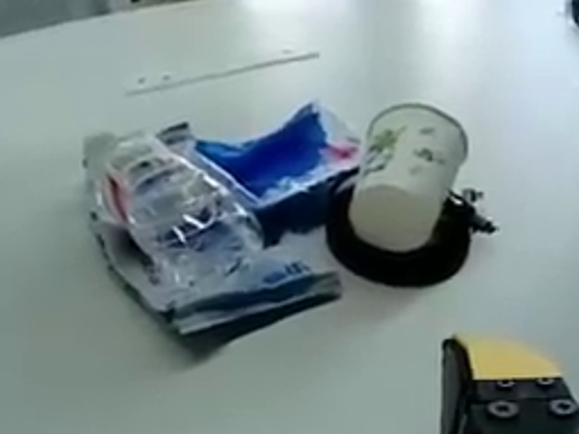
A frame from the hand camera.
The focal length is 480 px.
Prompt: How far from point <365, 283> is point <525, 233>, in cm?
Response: approx. 14.0 centimeters

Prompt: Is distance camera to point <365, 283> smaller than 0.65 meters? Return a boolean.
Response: true

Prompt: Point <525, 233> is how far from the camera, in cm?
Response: approx. 33.2 centimeters

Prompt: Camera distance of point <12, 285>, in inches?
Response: approx. 10.7 inches

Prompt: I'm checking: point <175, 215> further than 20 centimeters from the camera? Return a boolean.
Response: true

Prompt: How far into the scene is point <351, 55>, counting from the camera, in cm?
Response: approx. 68.7 centimeters

